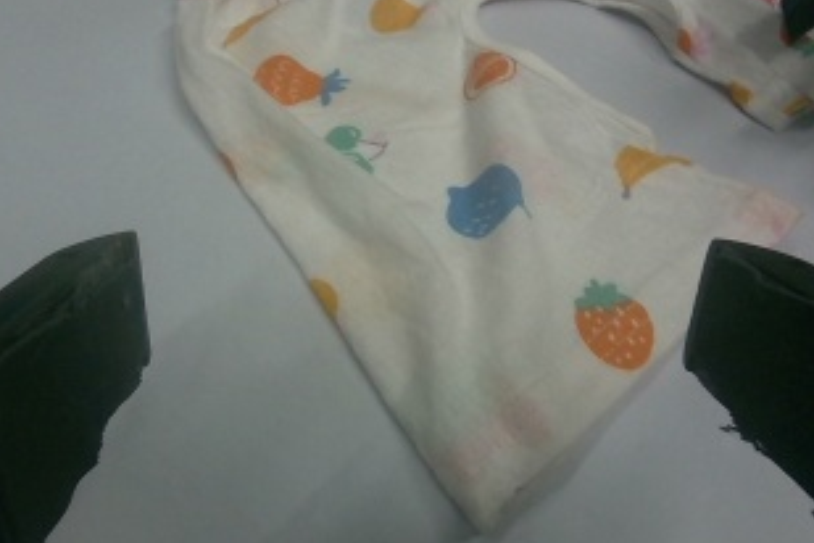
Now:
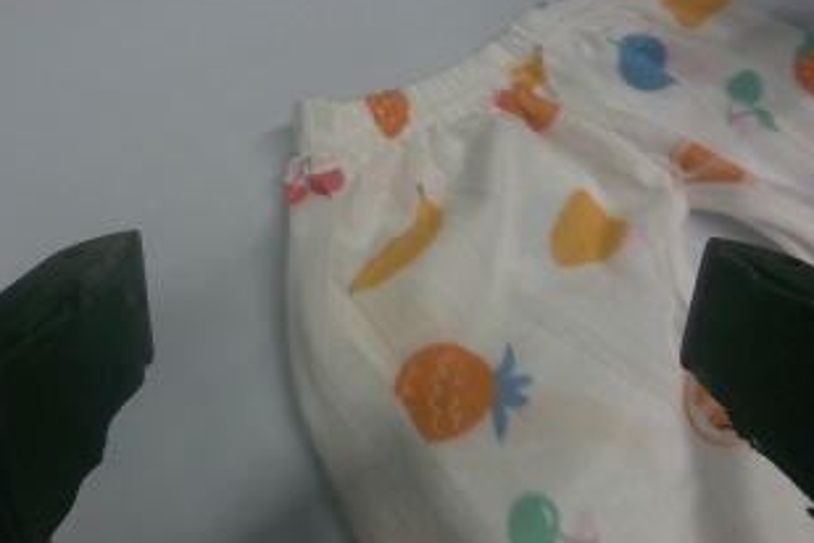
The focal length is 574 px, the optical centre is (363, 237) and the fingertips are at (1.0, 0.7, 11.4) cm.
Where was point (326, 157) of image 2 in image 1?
out of view
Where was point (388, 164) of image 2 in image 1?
out of view
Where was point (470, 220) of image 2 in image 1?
[309, 7]
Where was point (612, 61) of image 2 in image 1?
out of view
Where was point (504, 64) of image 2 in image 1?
out of view
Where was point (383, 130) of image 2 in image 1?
out of view
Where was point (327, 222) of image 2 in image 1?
[205, 9]
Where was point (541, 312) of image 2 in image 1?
[363, 51]
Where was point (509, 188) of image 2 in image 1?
out of view
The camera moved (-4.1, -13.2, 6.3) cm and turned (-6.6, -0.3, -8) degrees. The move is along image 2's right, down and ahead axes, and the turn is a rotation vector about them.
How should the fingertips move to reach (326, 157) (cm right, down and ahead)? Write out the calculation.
Same point in image 1: out of view, so can't triangulate
Depth ≈ 18.7 cm
Right of the camera = (x − centre x) × depth ÷ focal length = (326 − 363) × 18.7 ÷ 574 = -1.2 cm
Down from the camera = (y − centre y) × depth ÷ focal length = (157 − 237) × 18.7 ÷ 574 = -2.6 cm
From the fingertips = (right, down, depth) − fingertips = (-1.2, -2.6, 18.7) − (1.0, 0.7, 11.4) = (-2.2, -3.3, 7.3) cm
Between the fingers? no
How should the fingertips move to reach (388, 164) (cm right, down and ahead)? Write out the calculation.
Same point in image 1: out of view, so can't triangulate
Depth ≈ 19.4 cm
Right of the camera = (x − centre x) × depth ÷ focal length = (388 − 363) × 19.4 ÷ 574 = 0.8 cm
Down from the camera = (y − centre y) × depth ÷ focal length = (164 − 237) × 19.4 ÷ 574 = -2.5 cm
From the fingertips = (right, down, depth) − fingertips = (0.8, -2.5, 19.4) − (1.0, 0.7, 11.4) = (-0.2, -3.2, 8.0) cm
Between the fingers? no
